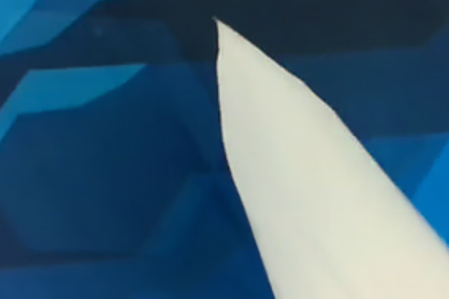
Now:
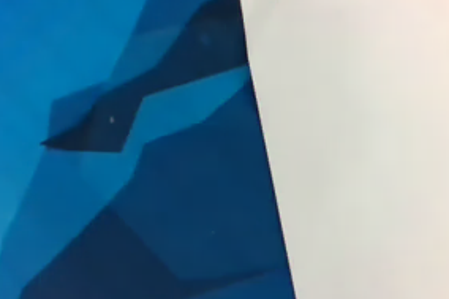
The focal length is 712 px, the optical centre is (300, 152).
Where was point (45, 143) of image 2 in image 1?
out of view
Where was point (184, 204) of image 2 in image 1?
[45, 180]
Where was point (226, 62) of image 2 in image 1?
[114, 57]
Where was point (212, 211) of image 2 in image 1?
[71, 191]
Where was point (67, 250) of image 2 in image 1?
out of view
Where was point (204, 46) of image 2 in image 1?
[97, 38]
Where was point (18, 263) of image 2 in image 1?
out of view
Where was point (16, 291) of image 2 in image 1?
out of view
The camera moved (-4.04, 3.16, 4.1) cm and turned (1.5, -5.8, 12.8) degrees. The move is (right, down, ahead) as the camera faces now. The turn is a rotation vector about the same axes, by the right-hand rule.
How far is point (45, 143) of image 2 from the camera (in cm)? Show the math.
In image 1: out of view, so can't triangulate
Estimated depth ≈ 48.4 cm
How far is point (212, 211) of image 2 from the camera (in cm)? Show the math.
In image 1: (71, 191)
Lens distortion: small
Without the rotation = (71, 191) rotated by (-1.5, 5.8, -12.8) degrees = (163, 249)
Shift in x = 163 - 212 = -49 px
Pixels from centre = 163 - 300 = -137 px
Depth = (focal length * move right - pixels from centre * move ahead) / shift = (712 * (-4.04) - (-137) * 4.1) / (-49) = (-2876.48 - (-561.7)) / (-49) = -2314.78 / (-49) = 47.2 cm
